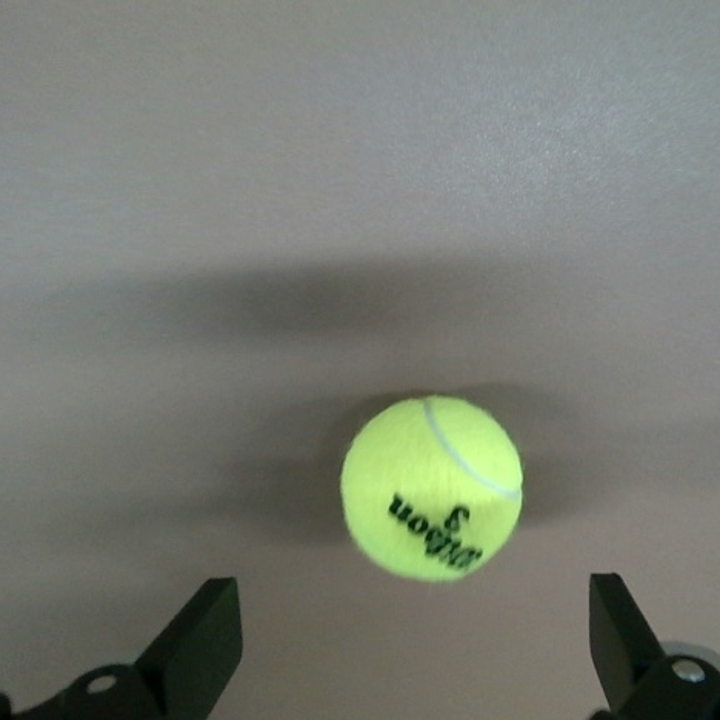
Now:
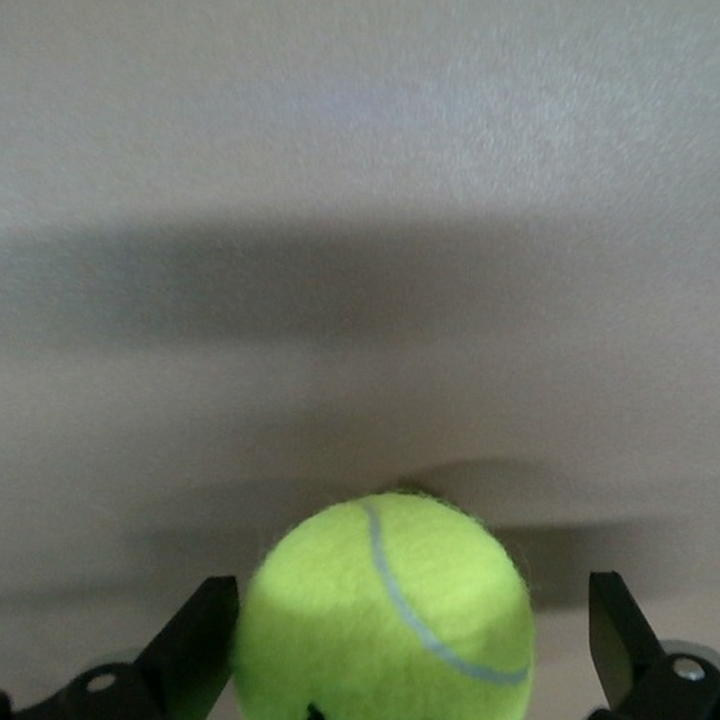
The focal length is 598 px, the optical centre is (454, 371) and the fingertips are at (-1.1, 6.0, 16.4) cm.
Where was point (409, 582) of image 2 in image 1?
[449, 434]
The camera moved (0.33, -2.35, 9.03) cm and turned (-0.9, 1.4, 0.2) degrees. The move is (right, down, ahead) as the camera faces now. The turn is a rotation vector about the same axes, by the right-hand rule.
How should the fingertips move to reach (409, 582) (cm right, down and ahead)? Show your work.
Same point in image 1: (449, 434)
Lens distortion: small
Corrected for the turn = (449, 434) rotated by (0.9, -1.4, -0.2) degrees = (435, 425)
Parallax in y = 425 - 582 = -157 px
Pixels from centre = 425 - 371 = 54 px
Depth = (focal length × move down - pixels from centre × move ahead) / parallax = (598 × (-2.35) - 54 × 9.03) / (-157) = (-1405.3 - 487.62) / (-157) = -1892.92 / (-157) = 12.1 cm
Right of the camera = (x - centre x) × depth / focal length = (409 - 454) × 12.1 / 598 = -0.9 cm
Down from the camera = (y - centre y) × depth / focal length = (582 - 371) × 12.1 / 598 = 4.3 cm
From the fingertips = (right, down, depth) - fingertips = (-0.9, 4.3, 12.1) - (-1.1, 6.0, 16.4) = (0.2, -1.7, -4.3) cm
Would the fingertips close on that exact spot? no
